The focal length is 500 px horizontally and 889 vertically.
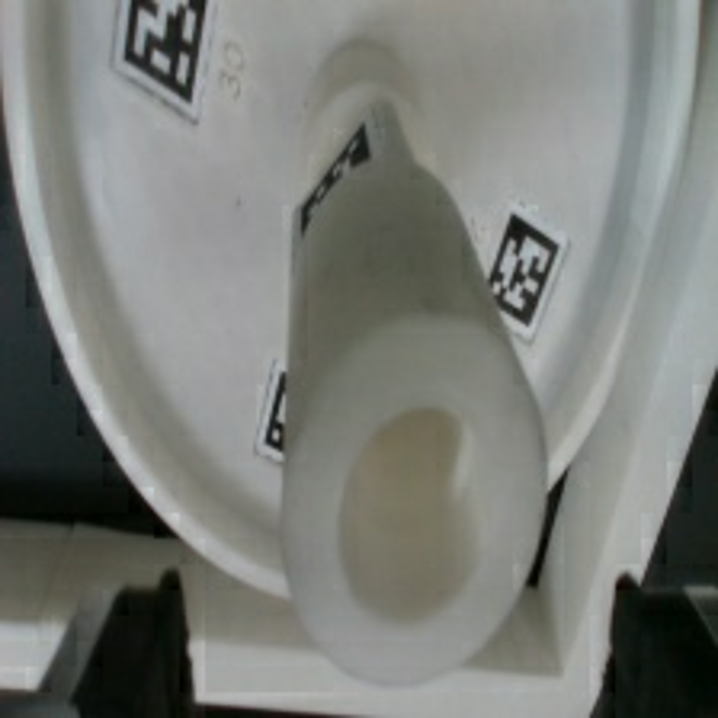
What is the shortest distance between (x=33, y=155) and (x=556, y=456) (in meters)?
0.185

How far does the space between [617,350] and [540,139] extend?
5.2cm

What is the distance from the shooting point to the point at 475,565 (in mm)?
86

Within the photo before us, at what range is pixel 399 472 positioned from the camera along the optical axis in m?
0.097

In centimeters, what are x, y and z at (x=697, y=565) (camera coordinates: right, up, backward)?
(15.8, -5.7, -24.0)

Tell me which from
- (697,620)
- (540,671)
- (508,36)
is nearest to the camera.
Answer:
(697,620)

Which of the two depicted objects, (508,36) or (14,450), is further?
(14,450)

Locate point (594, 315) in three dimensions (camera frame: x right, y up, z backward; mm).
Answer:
(84, 8, -185)

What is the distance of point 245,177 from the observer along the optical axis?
16.4 centimetres

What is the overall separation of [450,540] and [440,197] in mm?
38

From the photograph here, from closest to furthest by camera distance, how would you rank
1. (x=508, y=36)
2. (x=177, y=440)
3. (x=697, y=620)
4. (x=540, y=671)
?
(x=697, y=620)
(x=508, y=36)
(x=177, y=440)
(x=540, y=671)

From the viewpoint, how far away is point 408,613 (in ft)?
0.292

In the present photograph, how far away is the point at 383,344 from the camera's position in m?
0.072

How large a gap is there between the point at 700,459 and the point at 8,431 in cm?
27.9

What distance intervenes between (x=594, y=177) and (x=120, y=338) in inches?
6.54

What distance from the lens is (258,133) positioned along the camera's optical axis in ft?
0.525

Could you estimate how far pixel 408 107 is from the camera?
0.514 ft

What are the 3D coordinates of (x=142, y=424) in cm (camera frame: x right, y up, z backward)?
(-7.9, -1.4, -18.2)

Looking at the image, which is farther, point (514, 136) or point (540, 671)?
point (540, 671)

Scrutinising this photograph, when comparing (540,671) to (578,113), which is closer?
(578,113)

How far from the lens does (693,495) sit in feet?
0.742

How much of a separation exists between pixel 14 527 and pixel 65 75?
0.336 feet

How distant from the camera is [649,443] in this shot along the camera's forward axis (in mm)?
179
